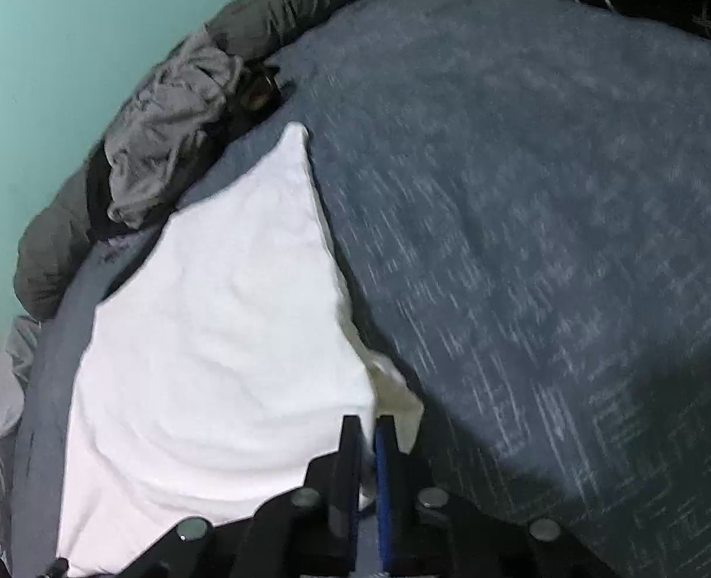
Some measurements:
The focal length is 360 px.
<question>Work out whether pixel (x=670, y=292) or pixel (x=269, y=398) is the more distant one.</question>
<answer>pixel (x=269, y=398)</answer>
<question>Can you tell how far pixel (x=388, y=257) is from the camera in m? Leave out the unit.</question>
<answer>0.185</answer>
<question>Quick one: depth of pixel (x=530, y=338) in m? Leave out the unit.</question>
<answer>0.120</answer>
<question>How far does the camera sit from pixel (x=322, y=317) in m? Leave out the unit.</question>
<answer>0.181</answer>
<question>dist pixel (x=530, y=338) to pixel (x=471, y=516) in m? Leave out the unit.</question>
<answer>0.074</answer>
